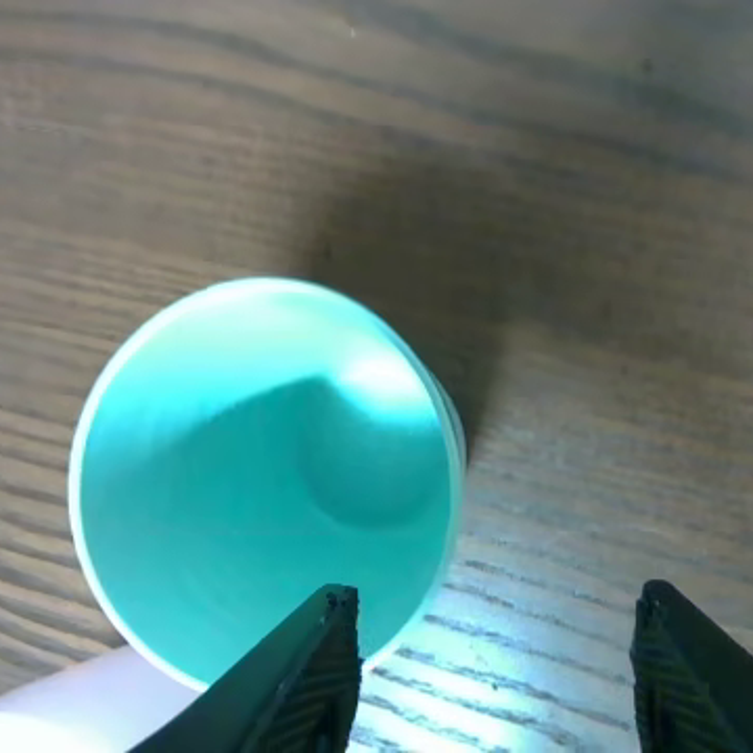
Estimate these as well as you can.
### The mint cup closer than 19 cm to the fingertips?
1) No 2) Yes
2

